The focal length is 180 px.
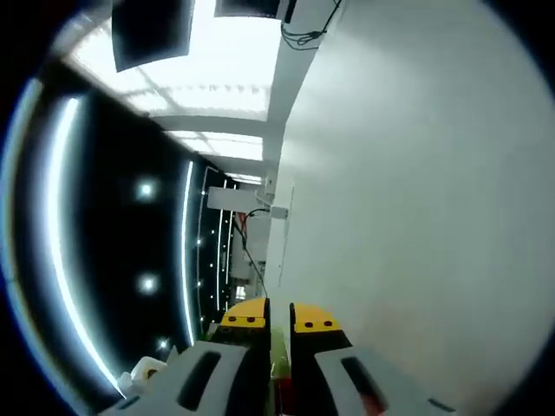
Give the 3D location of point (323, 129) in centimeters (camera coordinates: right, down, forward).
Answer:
(6.2, -14.5, 28.8)

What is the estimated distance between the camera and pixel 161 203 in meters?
2.979

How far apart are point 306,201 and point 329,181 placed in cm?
11.4

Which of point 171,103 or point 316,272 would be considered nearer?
point 316,272

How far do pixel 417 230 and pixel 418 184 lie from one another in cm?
2.7

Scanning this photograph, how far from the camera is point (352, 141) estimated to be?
178mm

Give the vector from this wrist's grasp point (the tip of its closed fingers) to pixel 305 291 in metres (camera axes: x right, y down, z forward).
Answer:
(0.017, 0.067, 0.144)

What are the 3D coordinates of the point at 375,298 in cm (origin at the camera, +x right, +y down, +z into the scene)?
(6.2, 6.0, 10.9)

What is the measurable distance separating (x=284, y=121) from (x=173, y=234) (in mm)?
3262

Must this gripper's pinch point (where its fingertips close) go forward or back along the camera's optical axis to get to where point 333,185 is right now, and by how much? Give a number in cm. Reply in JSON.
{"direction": "forward", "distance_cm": 9.4}

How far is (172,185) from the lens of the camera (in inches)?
128.17

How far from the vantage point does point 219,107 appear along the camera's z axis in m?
1.666

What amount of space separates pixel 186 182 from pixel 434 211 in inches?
173.20

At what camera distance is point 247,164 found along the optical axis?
4298mm

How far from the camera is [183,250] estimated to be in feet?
12.420

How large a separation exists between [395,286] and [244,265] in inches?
212.95

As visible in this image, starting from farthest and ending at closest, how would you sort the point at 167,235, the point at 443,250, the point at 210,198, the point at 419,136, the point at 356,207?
the point at 210,198, the point at 167,235, the point at 356,207, the point at 419,136, the point at 443,250

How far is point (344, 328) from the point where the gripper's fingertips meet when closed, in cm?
6.4

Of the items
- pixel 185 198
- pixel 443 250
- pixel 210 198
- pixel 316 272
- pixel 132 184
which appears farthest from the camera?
pixel 210 198

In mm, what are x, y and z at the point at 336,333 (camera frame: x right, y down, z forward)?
(22, 55, 70)

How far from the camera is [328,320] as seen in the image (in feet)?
0.266

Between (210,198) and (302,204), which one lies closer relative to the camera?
(302,204)

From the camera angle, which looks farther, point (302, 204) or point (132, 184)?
point (132, 184)

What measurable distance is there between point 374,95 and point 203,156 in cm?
468.2

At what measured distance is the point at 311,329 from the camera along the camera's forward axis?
0.244 feet

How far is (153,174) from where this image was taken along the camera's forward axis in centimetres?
262.8

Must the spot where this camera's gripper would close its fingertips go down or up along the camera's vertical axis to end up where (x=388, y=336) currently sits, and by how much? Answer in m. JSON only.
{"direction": "down", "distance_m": 0.021}
